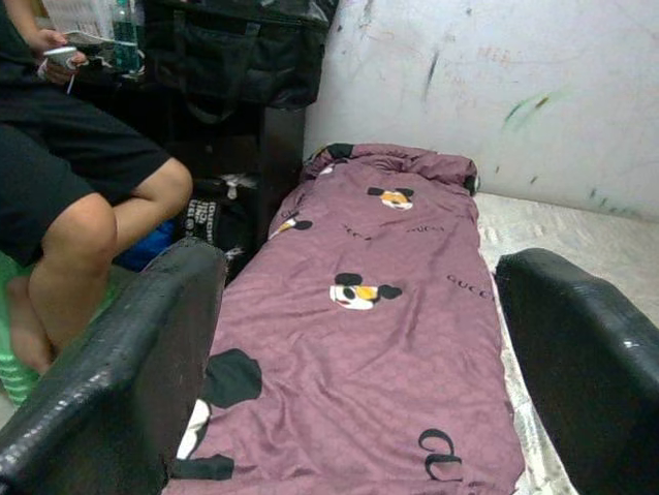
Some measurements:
[request] Where along the depth axis is the spot at (x=394, y=21), counting from the camera in centimetres?
[reply] ~125.0 cm
[request] depth of the spot at (x=348, y=205)
(in centimetres)
[reply] ~107.5 cm
[request] If you measured from the camera, would the spot at (x=430, y=274) or the spot at (x=451, y=338) be closer?
[reply] The spot at (x=451, y=338)
[request] Order the spot at (x=272, y=436) and the spot at (x=136, y=132) by distance to the camera: which is closest?
[reply] The spot at (x=272, y=436)
[request] What distance is the spot at (x=208, y=310) from the camera at in centimetres?
[reply] ~8.7 cm
